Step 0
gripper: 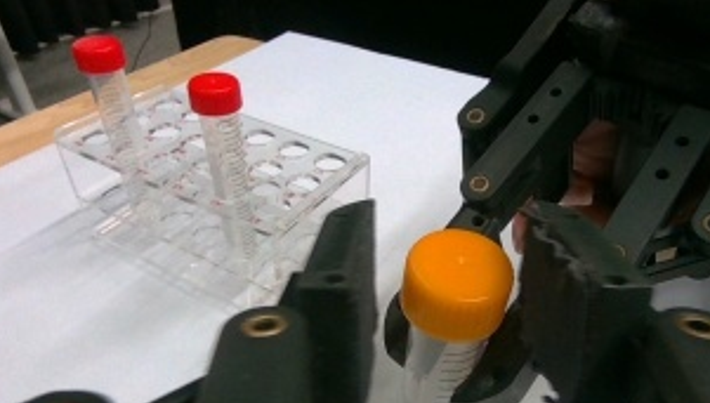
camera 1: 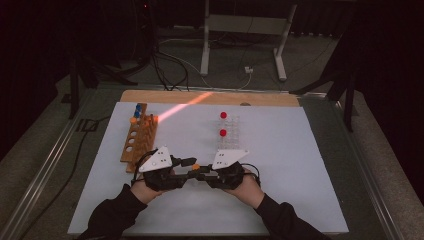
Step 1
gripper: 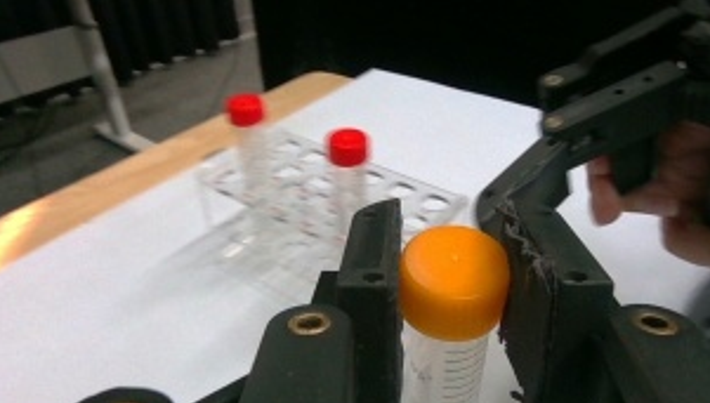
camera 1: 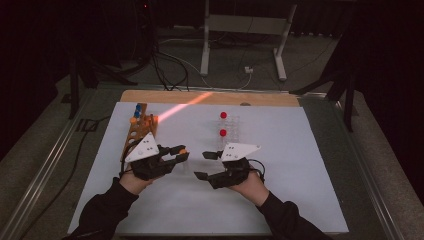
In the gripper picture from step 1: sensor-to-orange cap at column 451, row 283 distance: 83 millimeters
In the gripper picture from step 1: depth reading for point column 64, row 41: 1637 millimeters
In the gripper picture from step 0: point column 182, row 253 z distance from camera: 319 millimeters
